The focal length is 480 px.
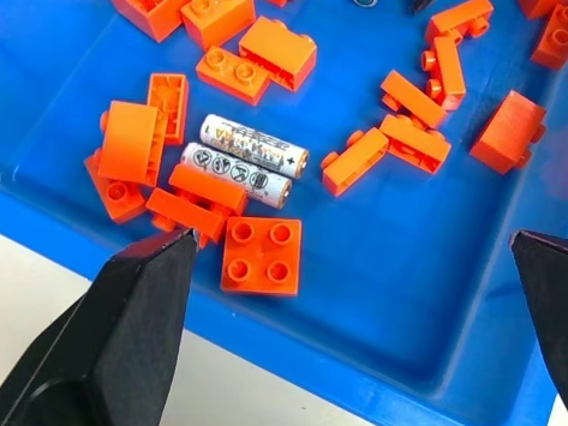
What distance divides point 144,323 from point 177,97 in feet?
0.499

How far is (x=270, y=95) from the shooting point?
216 mm

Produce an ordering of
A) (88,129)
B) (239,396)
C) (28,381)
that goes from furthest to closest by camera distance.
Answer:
(88,129) → (239,396) → (28,381)

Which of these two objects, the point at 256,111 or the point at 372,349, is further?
the point at 256,111

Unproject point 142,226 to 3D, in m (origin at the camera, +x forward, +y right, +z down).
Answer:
(0.198, -0.058, 0.005)

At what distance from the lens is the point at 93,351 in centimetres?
6.2

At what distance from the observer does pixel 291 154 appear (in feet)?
0.639

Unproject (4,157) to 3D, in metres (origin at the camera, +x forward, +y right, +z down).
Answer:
(0.203, -0.115, -0.023)

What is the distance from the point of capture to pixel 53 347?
64 millimetres

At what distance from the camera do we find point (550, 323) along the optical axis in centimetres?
8.2

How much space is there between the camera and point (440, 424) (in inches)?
4.79

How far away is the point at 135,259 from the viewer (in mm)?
78

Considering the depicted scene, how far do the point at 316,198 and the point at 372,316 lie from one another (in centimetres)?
5.4

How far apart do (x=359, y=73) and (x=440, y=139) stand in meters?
0.051

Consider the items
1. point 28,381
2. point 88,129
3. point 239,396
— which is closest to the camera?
point 28,381

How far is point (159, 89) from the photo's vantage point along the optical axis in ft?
0.687

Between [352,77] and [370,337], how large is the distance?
0.117m

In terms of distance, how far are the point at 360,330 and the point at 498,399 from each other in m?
0.062

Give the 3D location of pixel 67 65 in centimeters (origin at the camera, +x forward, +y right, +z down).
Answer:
(21.7, -9.6, -6.6)

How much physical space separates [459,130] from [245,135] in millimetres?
95

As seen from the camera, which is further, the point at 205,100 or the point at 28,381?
the point at 205,100

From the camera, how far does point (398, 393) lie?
124 mm

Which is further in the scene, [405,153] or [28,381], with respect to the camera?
[405,153]
